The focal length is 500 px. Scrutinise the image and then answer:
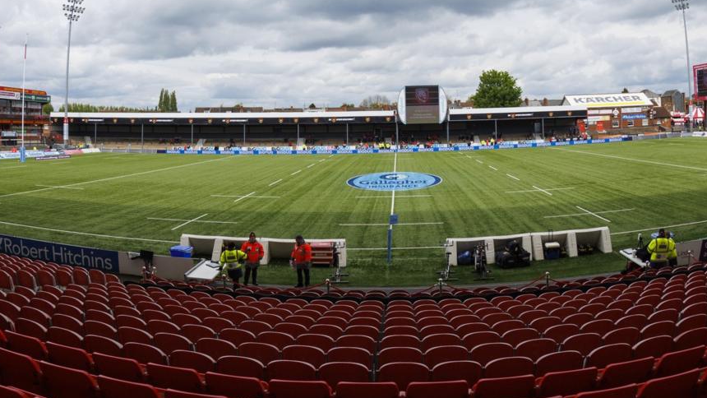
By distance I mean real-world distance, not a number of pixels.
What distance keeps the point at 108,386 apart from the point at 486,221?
21332 millimetres

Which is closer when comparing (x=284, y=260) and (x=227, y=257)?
(x=227, y=257)

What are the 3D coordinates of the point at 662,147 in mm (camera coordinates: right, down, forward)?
(36427, -6051, 59012)

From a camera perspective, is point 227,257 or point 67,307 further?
point 227,257

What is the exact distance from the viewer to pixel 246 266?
52.5 ft

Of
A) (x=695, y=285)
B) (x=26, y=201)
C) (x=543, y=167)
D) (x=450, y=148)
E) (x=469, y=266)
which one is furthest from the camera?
(x=450, y=148)

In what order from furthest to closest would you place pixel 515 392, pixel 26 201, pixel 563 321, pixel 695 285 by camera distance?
pixel 26 201
pixel 695 285
pixel 563 321
pixel 515 392

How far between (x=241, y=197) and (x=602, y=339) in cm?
2853

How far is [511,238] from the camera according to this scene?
61.6 feet

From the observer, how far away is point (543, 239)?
61.8ft

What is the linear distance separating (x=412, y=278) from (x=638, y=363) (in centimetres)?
1197

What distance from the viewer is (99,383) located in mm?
5034

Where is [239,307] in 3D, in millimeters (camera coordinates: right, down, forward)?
(-2329, 2215, 10233)

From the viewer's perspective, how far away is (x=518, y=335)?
24.5 feet

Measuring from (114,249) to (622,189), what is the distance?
28.7 meters

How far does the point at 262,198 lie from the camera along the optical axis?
32836 millimetres

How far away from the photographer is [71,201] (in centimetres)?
3253

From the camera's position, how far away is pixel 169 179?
42983 mm

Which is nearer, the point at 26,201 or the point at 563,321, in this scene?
the point at 563,321

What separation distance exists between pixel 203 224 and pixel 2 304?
1705cm

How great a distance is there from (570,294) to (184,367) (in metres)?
8.86

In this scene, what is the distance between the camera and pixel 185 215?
91.4 ft

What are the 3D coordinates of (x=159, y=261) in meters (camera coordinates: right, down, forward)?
(-6.52, 2.10, 16.87)
